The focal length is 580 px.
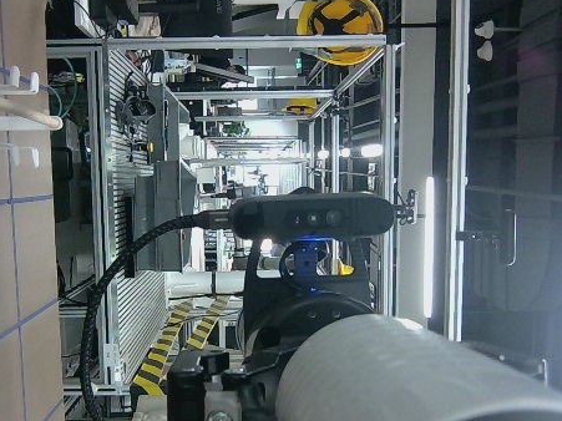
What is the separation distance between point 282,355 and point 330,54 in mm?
1827

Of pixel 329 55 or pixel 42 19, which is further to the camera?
pixel 329 55

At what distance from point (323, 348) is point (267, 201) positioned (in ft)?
0.486

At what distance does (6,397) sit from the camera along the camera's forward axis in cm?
100.9

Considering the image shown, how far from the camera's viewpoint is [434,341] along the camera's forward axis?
0.458 ft

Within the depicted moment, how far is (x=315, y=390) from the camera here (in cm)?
13.4

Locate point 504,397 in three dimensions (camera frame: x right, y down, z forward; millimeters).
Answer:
(37, 31, 97)

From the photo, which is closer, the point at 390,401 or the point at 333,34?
the point at 390,401

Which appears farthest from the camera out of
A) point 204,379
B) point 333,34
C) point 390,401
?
point 333,34

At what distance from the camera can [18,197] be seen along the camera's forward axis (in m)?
1.091

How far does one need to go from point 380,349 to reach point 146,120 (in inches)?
81.24

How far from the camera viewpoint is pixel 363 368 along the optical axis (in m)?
0.128

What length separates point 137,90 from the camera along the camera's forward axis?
2.151 meters

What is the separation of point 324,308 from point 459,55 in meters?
1.149

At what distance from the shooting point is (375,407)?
10.7 cm

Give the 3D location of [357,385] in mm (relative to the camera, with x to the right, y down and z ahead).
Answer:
(16, 37, 121)

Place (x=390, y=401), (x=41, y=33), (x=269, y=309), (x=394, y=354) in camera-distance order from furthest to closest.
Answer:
(x=41, y=33)
(x=269, y=309)
(x=394, y=354)
(x=390, y=401)

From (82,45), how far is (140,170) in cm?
50.8

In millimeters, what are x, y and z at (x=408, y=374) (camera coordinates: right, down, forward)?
(25, 33, 116)

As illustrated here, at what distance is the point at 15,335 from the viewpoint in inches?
41.66

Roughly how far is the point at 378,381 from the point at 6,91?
77.6 centimetres

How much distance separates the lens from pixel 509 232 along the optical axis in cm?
133.4

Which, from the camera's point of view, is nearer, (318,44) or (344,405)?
(344,405)
